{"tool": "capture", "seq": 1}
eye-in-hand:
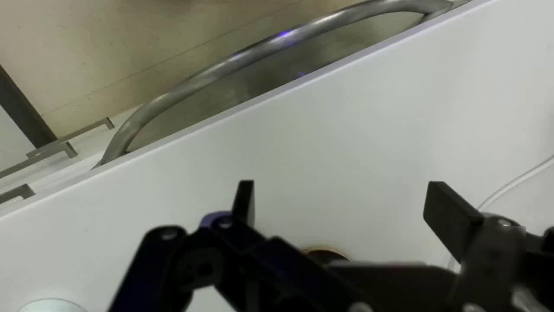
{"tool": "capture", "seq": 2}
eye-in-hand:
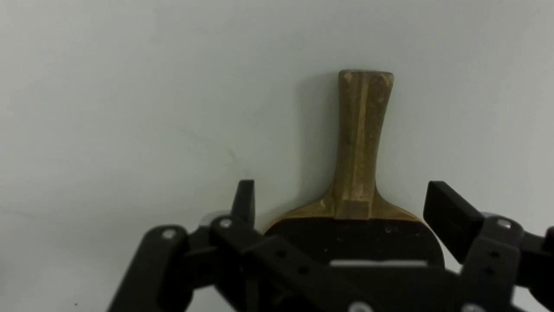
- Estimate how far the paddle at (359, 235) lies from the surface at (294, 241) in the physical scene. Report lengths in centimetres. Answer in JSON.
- {"estimate_cm": 4.4}
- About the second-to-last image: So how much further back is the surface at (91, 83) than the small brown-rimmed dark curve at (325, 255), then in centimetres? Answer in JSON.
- {"estimate_cm": 58.7}
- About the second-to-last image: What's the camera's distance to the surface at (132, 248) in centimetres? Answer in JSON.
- {"estimate_cm": 43.1}
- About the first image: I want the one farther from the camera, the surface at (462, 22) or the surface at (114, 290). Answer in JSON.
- {"estimate": "surface at (114, 290)"}
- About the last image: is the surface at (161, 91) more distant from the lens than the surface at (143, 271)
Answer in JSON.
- {"estimate": true}
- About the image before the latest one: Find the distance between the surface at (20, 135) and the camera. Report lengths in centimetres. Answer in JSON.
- {"estimate_cm": 100.6}
